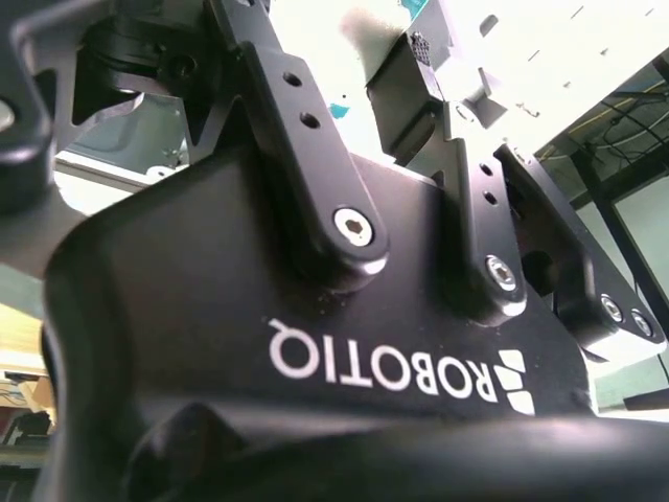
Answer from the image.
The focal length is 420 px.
[request] Could you estimate how far the spot at pixel (628, 30) is from the camera?
[reply] 0.347 metres.
[request] does the spot at pixel (499, 387) sit further than 0.04 metres away from the lens
[reply] Yes.
[request] how far away is the spot at pixel (454, 378) from the camera in this shot
[reply] 0.076 metres.
[request] Can you tell how far the spot at pixel (552, 347) is from the camera?
[reply] 0.095 metres.
[request] Between the spot at pixel (414, 283) and the spot at pixel (638, 152), what's closest to the camera?
[reply] The spot at pixel (414, 283).
